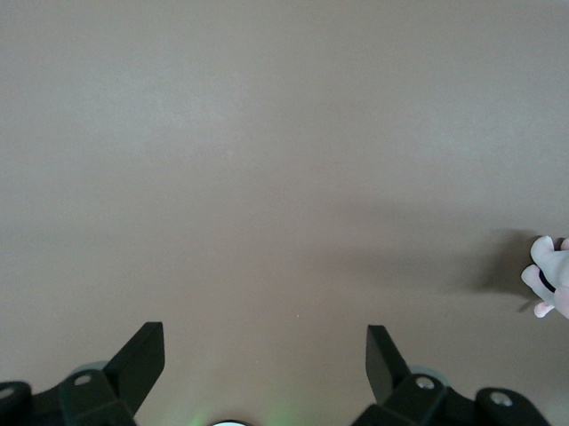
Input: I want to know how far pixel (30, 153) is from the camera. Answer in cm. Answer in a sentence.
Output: Looking through the camera, pixel (30, 153) is about 56.8 centimetres away.
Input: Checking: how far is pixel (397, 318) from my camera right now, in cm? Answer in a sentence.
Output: Pixel (397, 318) sits 61.0 centimetres from the camera.
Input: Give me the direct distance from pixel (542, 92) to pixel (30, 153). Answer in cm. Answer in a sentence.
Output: The Euclidean distance from pixel (542, 92) to pixel (30, 153) measures 83.5 centimetres.
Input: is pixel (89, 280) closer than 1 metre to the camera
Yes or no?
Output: yes
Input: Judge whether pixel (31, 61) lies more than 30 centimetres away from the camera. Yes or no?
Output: yes
